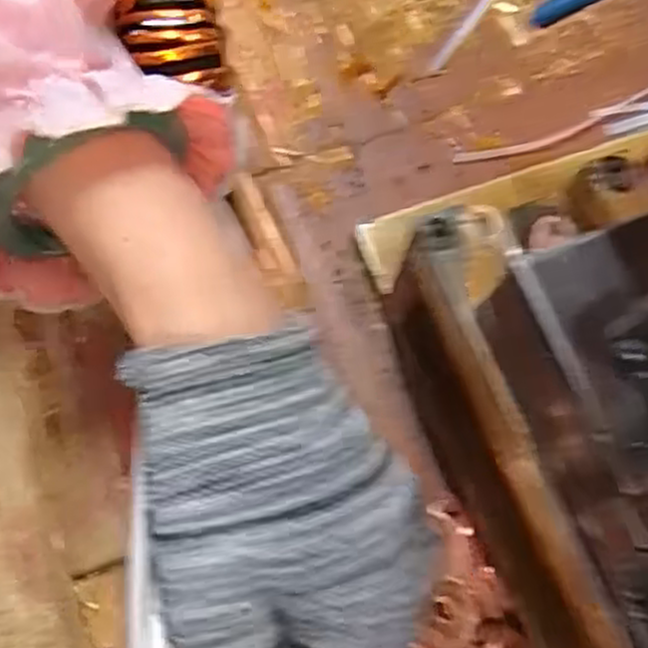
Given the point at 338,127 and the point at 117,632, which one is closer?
the point at 117,632

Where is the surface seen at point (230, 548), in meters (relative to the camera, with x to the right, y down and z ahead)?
(-0.021, 0.050, 0.184)

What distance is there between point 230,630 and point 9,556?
0.149m

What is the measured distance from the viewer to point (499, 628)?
0.989 ft

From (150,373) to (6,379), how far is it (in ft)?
0.482

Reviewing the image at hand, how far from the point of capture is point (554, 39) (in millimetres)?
392

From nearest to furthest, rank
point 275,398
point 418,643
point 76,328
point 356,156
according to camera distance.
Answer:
point 275,398, point 418,643, point 76,328, point 356,156

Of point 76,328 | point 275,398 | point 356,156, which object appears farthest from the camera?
point 356,156

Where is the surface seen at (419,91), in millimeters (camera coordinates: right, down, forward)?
(48, -116, 377)

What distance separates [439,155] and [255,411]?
0.214m

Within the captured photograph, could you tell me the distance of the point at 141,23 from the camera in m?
0.263

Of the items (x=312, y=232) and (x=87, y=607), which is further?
(x=312, y=232)

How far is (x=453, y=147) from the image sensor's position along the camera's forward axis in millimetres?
368

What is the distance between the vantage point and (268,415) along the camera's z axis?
0.195m

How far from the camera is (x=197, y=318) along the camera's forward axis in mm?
200

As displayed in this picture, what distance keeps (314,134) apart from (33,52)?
167 mm

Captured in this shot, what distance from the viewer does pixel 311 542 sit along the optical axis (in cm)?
18.5

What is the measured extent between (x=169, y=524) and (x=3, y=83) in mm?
132

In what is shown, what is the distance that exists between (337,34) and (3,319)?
21.0cm

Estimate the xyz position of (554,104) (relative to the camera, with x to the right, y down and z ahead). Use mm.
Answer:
(116, -111, 380)

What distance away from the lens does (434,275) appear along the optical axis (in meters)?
0.261

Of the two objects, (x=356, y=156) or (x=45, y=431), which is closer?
(x=45, y=431)

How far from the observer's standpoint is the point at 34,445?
31.1cm
